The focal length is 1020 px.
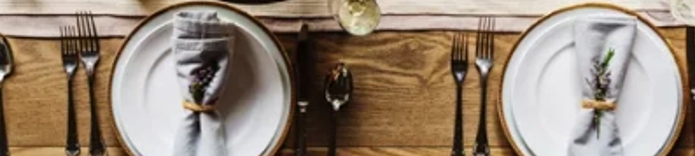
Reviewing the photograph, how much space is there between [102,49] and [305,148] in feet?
1.04

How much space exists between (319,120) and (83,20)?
1.19ft

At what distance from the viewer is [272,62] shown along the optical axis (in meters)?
1.41

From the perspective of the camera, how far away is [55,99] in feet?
4.66

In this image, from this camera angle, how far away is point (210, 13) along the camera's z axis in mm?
1336

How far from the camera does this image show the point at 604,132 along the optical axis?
1.42 meters

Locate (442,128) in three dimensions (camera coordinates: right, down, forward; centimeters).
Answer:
(13, 7, 145)

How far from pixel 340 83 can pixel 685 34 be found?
1.58 ft

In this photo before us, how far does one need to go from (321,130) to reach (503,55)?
0.27 meters

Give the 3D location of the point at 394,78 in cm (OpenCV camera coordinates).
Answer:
(7, 0, 145)

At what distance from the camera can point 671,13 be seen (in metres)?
1.46

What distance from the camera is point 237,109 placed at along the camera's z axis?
4.65 feet

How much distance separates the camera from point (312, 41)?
1.44 m

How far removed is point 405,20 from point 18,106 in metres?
0.56

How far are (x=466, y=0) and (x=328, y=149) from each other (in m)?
0.28

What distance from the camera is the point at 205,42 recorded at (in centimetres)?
132

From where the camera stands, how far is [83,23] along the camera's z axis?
1411 millimetres

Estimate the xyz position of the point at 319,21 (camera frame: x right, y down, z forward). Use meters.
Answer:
(-0.04, -0.08, 1.44)
